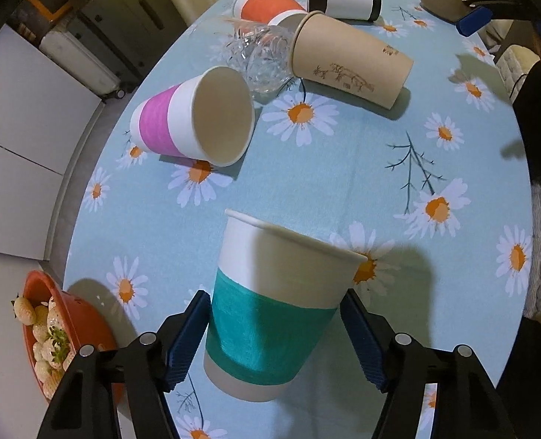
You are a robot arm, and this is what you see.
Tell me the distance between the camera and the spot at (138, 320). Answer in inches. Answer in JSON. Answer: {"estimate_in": 6.7}
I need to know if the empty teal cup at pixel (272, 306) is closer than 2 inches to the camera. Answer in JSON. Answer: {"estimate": false}
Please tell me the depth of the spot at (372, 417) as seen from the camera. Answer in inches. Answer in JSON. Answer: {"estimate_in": 4.3}
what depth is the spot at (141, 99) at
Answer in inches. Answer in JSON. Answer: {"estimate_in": 9.7}
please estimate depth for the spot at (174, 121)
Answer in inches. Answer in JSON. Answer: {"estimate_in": 5.1}
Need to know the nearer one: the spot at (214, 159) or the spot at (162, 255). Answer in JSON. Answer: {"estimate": "spot at (214, 159)"}
